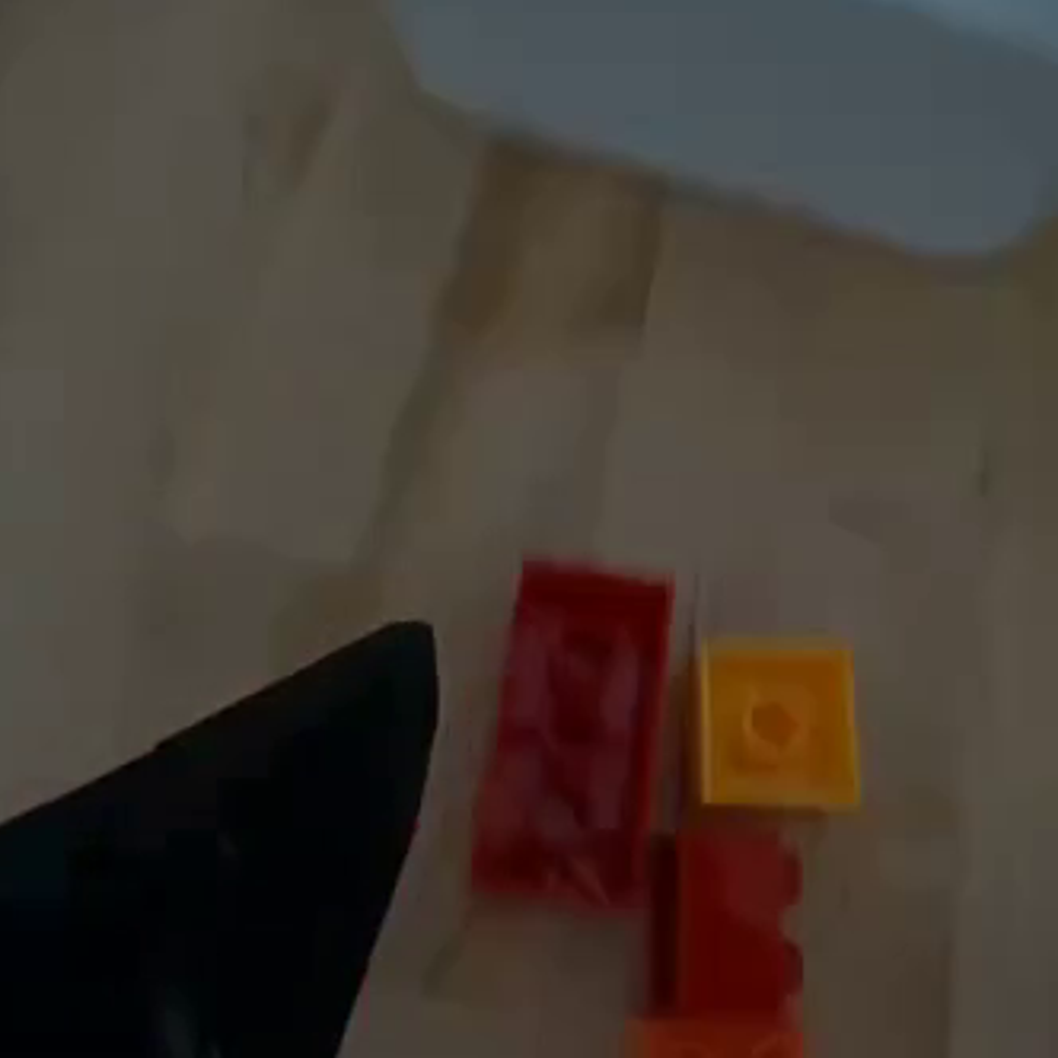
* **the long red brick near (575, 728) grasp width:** 31 millimetres.
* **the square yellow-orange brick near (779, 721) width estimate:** 34 millimetres.
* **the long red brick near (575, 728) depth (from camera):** 198 millimetres.
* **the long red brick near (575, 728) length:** 63 millimetres.
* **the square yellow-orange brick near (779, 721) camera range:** 205 millimetres.
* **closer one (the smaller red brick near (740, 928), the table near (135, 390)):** The smaller red brick.
